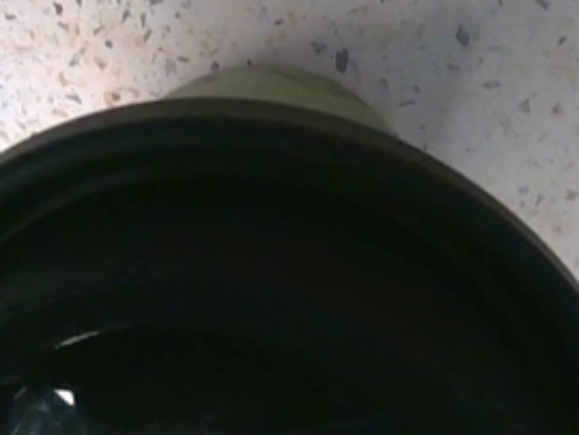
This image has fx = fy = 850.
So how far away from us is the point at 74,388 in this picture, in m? 0.076 m
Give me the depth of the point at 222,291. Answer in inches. 2.8 in
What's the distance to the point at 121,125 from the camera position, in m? 0.080 m
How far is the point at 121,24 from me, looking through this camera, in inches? 7.1 in
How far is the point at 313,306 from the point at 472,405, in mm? 16 mm
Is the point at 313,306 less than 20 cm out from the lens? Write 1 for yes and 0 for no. 1
